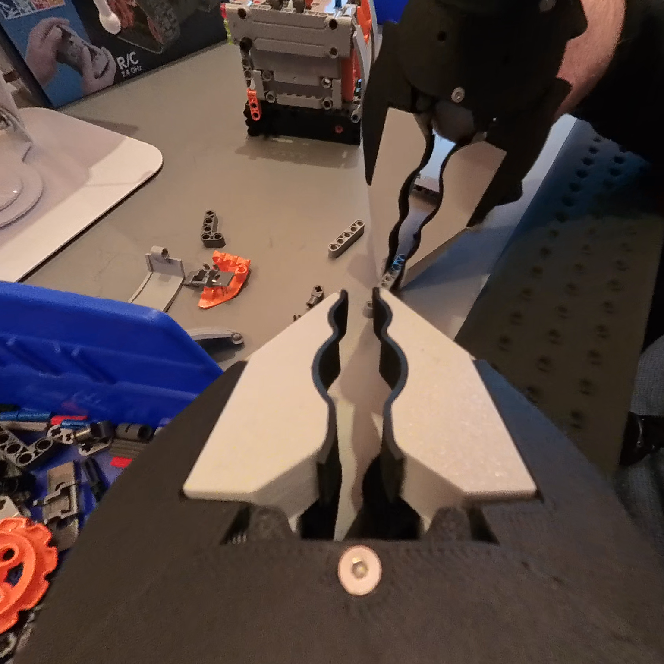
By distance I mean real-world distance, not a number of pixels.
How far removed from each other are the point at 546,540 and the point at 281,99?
0.343 m

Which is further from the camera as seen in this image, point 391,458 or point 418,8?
point 418,8

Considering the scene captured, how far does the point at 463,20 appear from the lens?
0.141m

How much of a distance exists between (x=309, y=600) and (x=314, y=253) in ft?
0.754

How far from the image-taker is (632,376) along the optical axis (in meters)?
0.181

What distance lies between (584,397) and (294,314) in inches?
6.86

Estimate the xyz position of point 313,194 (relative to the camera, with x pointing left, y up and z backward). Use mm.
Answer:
(14, 115, -290)

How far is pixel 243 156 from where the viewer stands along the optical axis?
315 millimetres

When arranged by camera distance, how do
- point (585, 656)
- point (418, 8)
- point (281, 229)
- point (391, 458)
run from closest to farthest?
point (585, 656), point (391, 458), point (418, 8), point (281, 229)

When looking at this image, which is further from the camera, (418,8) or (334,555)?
(418,8)

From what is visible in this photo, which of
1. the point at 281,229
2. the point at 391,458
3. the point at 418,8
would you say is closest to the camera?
the point at 391,458

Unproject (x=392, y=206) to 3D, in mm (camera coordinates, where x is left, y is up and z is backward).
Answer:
(-36, 73, -198)

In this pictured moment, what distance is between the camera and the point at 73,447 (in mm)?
188

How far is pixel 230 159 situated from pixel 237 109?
8.3cm

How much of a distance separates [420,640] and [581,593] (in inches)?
1.00

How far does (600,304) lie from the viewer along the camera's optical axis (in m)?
0.206

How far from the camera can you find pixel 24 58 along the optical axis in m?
0.314

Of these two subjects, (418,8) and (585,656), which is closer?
(585,656)

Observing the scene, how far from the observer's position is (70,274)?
248 millimetres

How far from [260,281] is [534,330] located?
17.9 cm

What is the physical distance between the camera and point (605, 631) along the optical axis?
0.041 meters

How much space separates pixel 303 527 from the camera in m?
0.166

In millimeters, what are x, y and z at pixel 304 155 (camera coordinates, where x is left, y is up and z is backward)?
(24, 161, -317)
